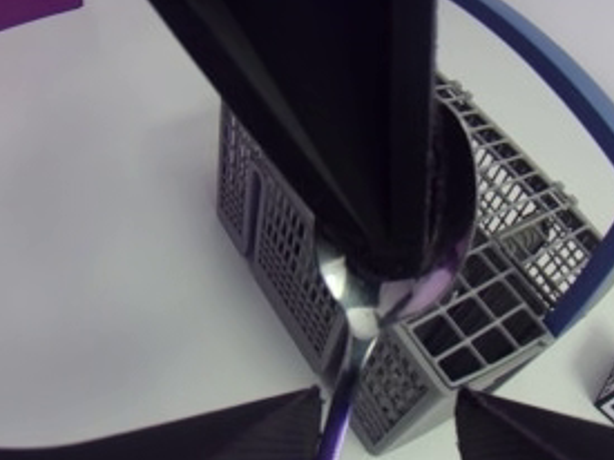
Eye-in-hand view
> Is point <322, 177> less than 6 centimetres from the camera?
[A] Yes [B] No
B
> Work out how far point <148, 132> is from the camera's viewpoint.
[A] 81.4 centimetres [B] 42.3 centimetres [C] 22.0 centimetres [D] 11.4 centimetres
B
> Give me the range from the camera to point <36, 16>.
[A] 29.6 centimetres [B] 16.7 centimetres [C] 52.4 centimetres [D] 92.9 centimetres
C
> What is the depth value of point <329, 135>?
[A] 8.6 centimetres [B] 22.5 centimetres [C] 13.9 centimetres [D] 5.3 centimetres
A
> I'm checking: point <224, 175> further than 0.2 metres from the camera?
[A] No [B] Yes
B
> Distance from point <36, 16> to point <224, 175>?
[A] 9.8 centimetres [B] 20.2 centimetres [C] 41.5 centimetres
C
